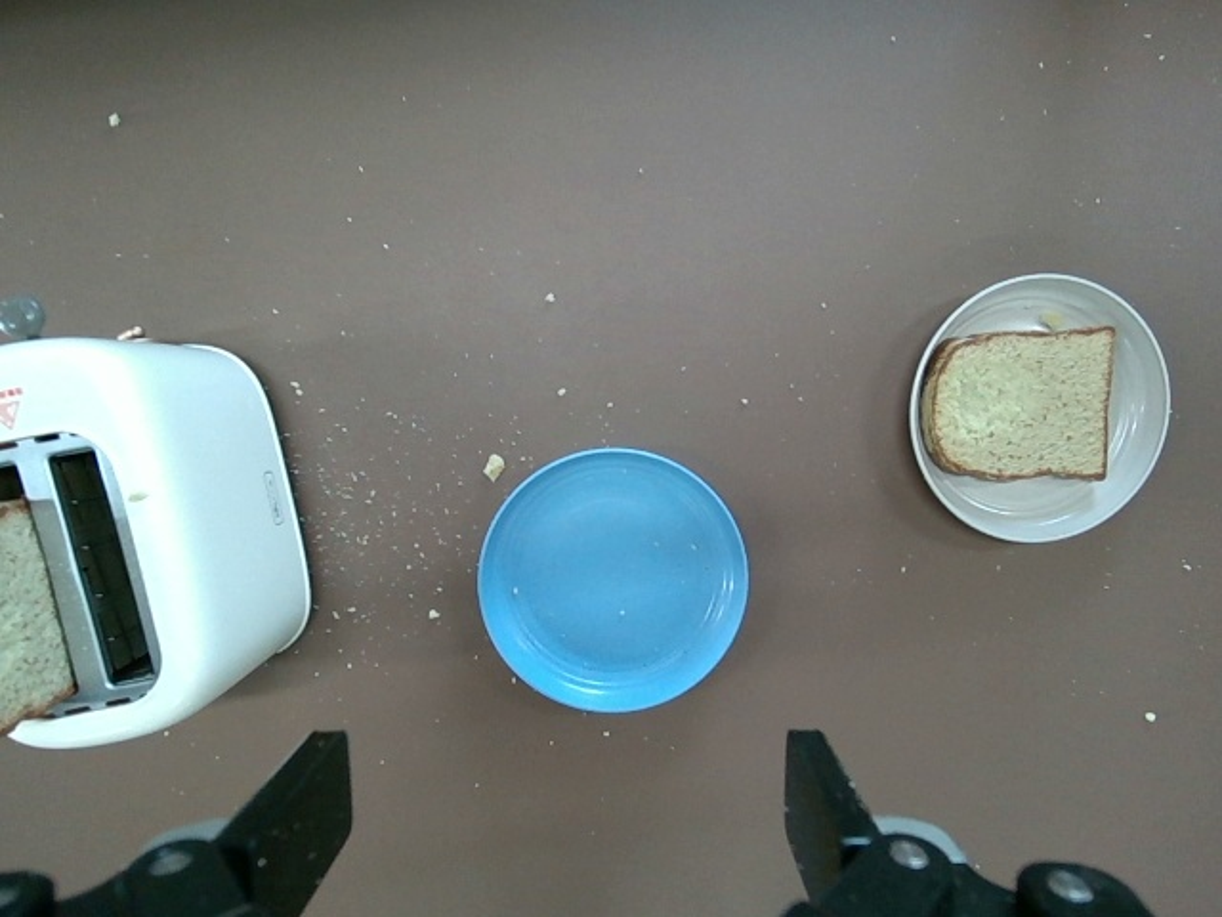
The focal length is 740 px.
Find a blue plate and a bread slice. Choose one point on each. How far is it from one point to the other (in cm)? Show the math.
Blue plate: at (613, 562), depth ≈ 55.8 cm
Bread slice: at (1016, 402), depth ≈ 54.1 cm
Gap across the image ≈ 32.0 cm
Depth gap = 55.8 - 54.1 = 1.7 cm
Straight-line distance = sqrt(gap across the image^2 + depth gap^2) = sqrt(32.0^2 + 1.7^2) = 32.0 cm
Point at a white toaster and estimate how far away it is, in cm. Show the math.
Location: (142, 444)
Edges: (147, 342), (163, 728)
Size in the image = sqrt((163 - 147)^2 + (728 - 342)^2) = 386 px
Real size ≈ 21.8 cm
Distance = focal length * real size / size in the image = 740 * 21.8 / 386 = 41.8 cm
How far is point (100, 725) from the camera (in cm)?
39.5
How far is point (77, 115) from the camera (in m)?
0.517
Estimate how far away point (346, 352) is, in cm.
54.1
